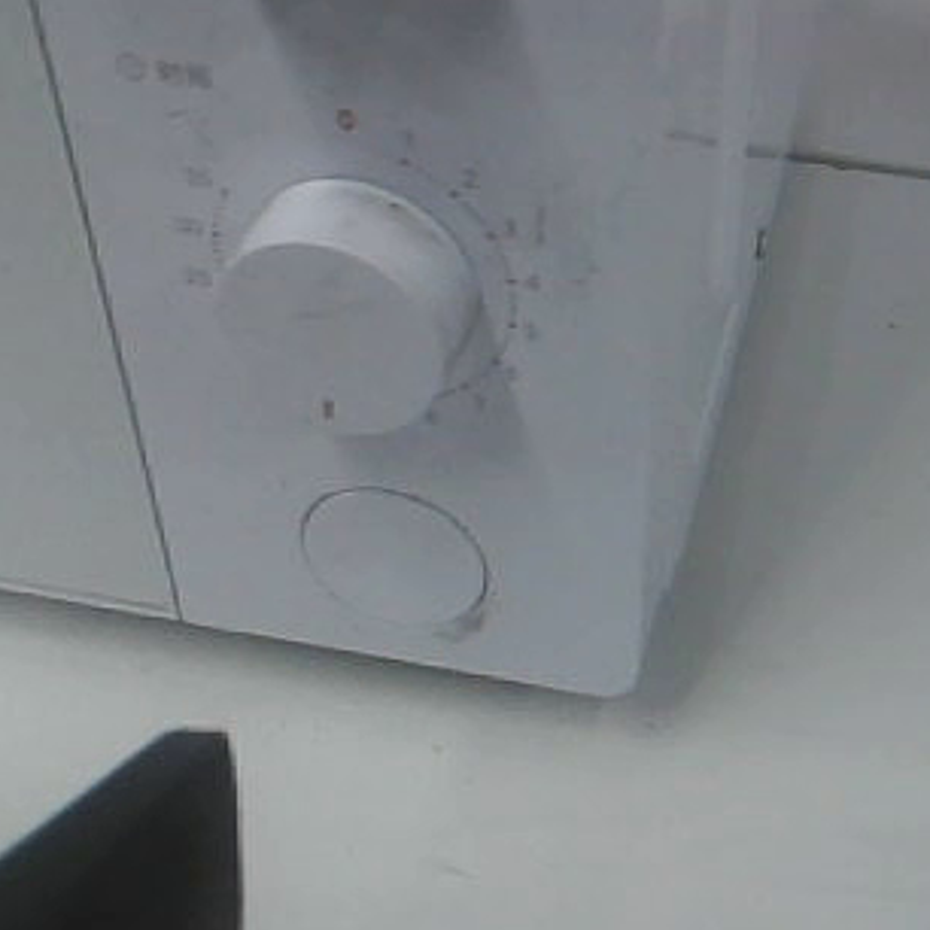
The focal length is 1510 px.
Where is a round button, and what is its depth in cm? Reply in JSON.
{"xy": [396, 566], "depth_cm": 28.3}
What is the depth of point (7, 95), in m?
0.23
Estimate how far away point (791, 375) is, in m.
0.41
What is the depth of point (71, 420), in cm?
27.6
